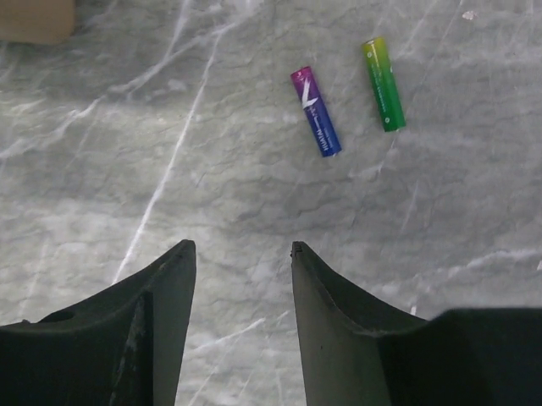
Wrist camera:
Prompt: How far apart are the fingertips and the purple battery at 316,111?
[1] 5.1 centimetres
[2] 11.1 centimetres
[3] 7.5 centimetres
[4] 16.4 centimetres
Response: [3]

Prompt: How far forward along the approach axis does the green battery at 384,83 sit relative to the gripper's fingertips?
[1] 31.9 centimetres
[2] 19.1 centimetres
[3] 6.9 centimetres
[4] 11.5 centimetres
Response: [3]

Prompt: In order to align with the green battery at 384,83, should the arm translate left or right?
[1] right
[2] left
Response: [1]

